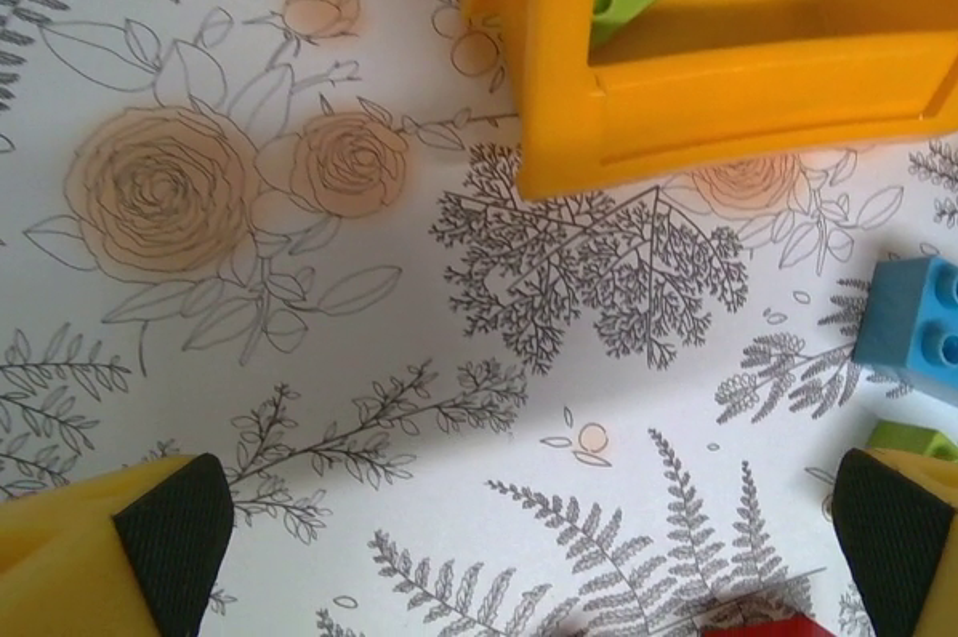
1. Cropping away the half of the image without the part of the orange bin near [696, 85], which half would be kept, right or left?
Right
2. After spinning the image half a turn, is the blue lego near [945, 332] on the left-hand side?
Yes
